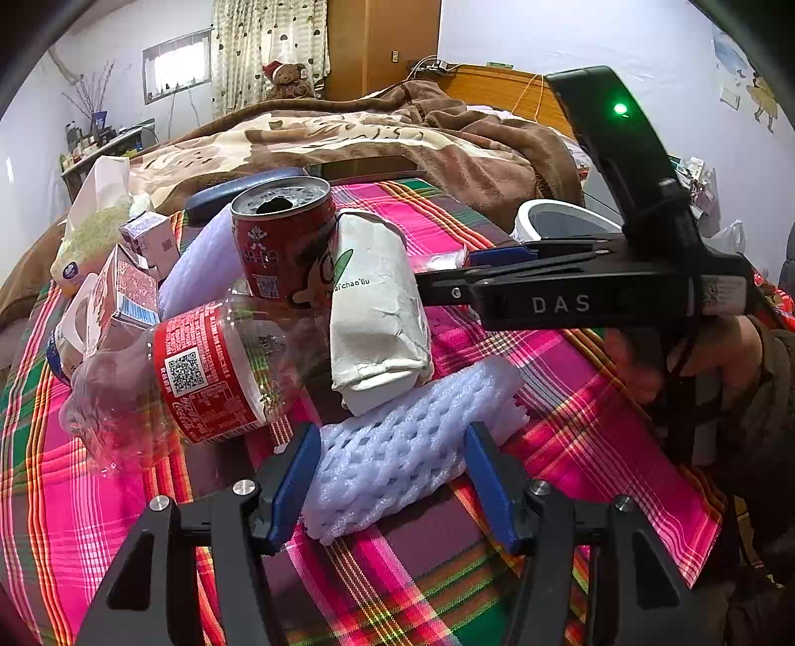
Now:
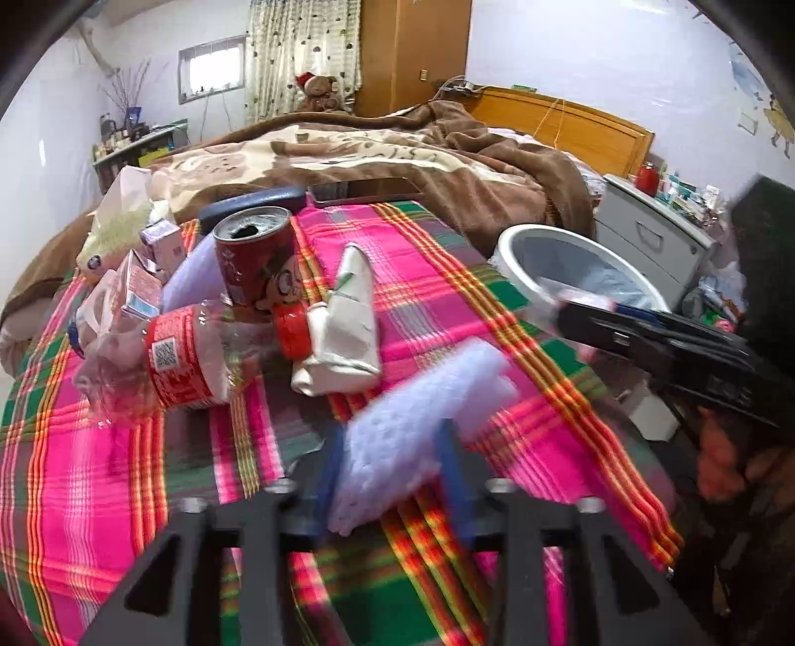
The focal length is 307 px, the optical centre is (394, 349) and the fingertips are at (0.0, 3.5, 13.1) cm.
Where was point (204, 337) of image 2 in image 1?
[240, 342]
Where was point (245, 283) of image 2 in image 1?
[281, 270]
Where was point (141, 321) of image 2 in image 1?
[142, 332]
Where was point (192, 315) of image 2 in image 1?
[217, 315]
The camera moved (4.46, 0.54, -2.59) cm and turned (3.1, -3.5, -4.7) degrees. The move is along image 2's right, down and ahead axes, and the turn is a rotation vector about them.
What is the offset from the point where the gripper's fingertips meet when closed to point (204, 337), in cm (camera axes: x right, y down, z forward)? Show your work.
Same point in image 1: (240, 342)
Lens distortion: too large to triangulate
Depth ≈ 13.4 cm
Right of the camera ≈ -9.7 cm
Down from the camera ≈ -0.6 cm
Offset = (right, down, depth) - fingertips = (-9.7, -0.6, 13.4) - (0.0, 3.5, 13.1) = (-9.7, -4.1, 0.3) cm
Between the fingers? no
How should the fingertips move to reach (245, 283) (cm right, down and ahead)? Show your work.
Same point in image 1: (281, 270)
Lens distortion: too large to triangulate
Depth ≈ 15.6 cm
Right of the camera ≈ -8.5 cm
Down from the camera ≈ -3.8 cm
Offset = (right, down, depth) - fingertips = (-8.5, -3.8, 15.6) - (0.0, 3.5, 13.1) = (-8.5, -7.3, 2.5) cm
Between the fingers? no
